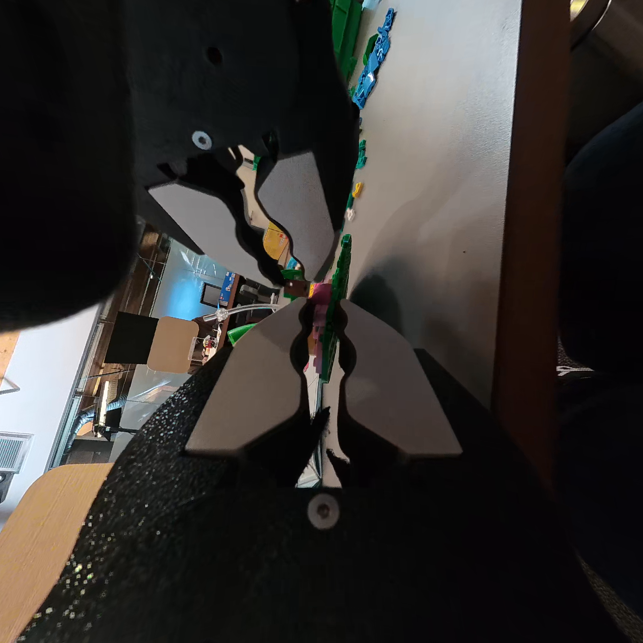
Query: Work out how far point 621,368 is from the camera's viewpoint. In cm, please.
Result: 23.1 cm
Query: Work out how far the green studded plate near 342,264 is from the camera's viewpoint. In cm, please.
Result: 16.7 cm
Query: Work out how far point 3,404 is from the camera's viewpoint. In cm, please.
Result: 301.0 cm
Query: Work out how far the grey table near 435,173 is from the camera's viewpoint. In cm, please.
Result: 15.6 cm
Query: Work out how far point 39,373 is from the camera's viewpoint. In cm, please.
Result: 315.1 cm
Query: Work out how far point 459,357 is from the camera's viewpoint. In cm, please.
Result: 11.0 cm
